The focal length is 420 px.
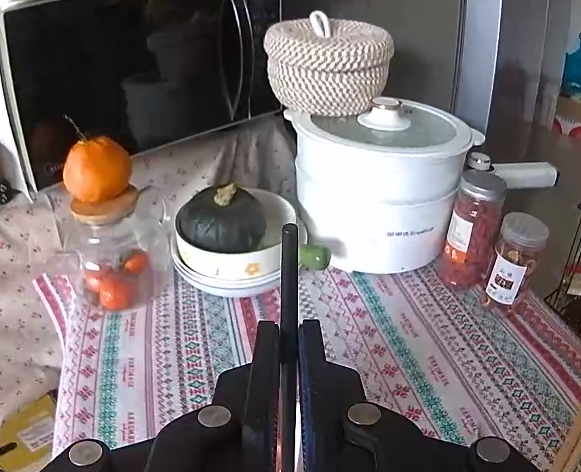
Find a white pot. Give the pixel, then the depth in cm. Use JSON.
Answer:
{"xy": [381, 197], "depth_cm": 47.1}

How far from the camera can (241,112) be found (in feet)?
2.290

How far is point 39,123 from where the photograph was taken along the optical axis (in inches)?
17.79

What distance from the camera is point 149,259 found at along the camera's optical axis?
21.58 inches

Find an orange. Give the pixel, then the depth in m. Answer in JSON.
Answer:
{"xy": [98, 169], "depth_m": 0.421}

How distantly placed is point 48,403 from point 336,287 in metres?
0.510

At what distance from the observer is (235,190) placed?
1.616ft

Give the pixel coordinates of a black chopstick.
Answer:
[287, 285]

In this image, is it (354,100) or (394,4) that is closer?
(354,100)

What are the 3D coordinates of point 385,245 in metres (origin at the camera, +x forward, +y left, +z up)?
(0.507, -0.117, -0.012)

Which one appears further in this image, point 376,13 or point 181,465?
point 376,13

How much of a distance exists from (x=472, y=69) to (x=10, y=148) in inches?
29.39

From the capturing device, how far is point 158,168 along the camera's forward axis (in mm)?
661

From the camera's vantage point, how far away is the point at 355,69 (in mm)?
471

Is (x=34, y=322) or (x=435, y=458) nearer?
(x=435, y=458)

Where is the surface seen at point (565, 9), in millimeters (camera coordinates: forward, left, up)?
(984, -896, 728)

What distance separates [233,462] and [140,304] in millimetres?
459

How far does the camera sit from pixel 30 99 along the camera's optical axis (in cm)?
42.9

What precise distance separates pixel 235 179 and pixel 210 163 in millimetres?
70

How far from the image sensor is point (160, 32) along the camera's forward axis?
0.526 meters

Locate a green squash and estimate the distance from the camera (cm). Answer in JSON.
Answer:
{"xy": [225, 231], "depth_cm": 47.5}
